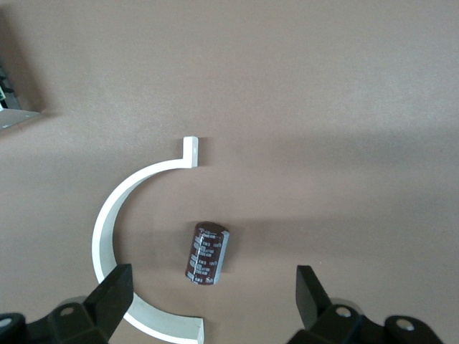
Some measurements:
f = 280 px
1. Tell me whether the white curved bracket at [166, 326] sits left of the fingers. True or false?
True.
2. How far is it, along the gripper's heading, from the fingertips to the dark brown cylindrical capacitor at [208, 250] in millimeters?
62
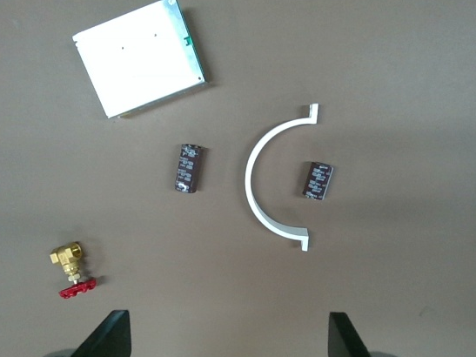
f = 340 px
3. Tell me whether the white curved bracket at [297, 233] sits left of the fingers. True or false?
False.
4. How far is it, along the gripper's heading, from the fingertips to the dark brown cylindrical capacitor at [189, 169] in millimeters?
286
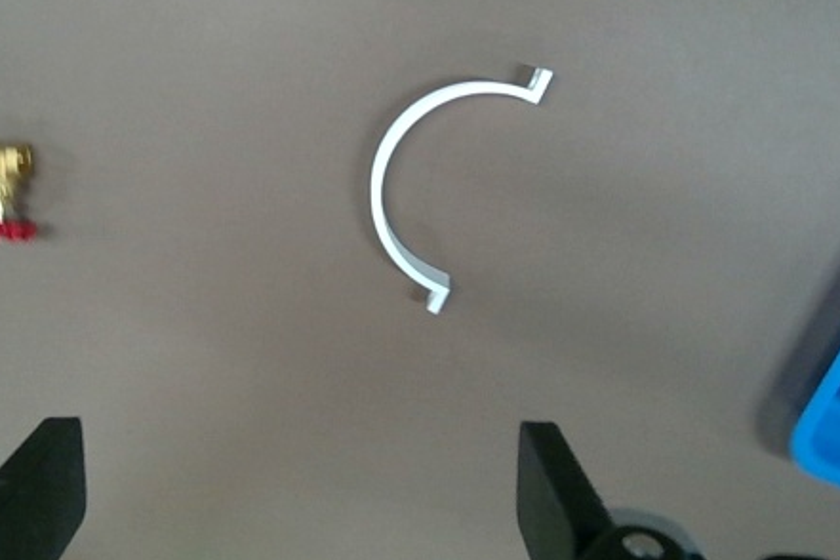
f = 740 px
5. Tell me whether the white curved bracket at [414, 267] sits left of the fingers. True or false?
False.
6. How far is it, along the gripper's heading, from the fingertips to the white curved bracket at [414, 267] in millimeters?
396
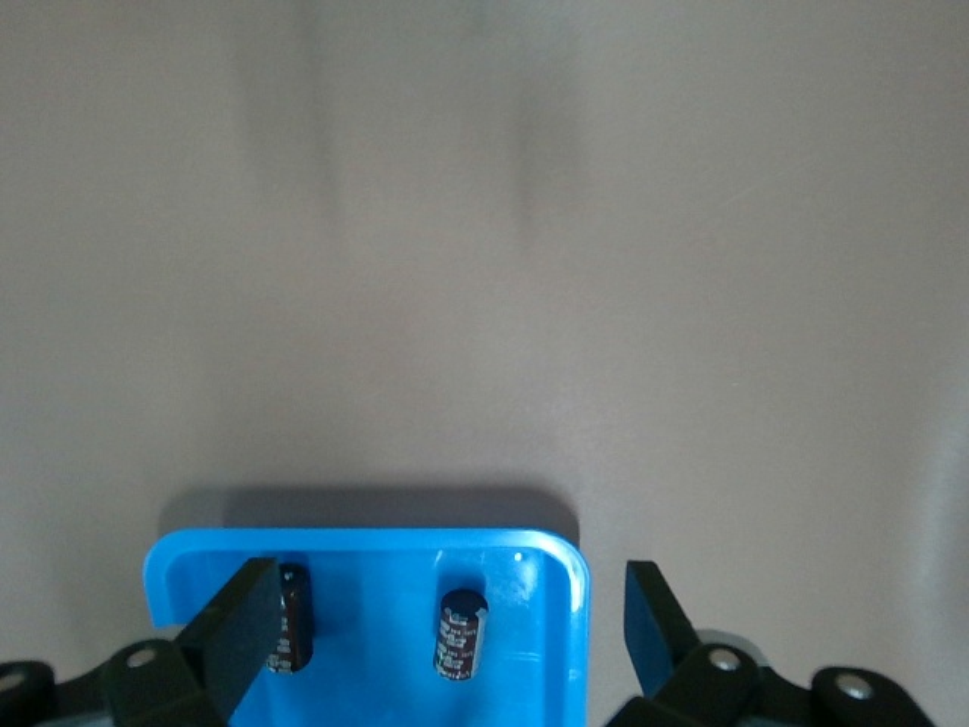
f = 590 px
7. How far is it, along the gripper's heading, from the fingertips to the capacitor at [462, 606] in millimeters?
186
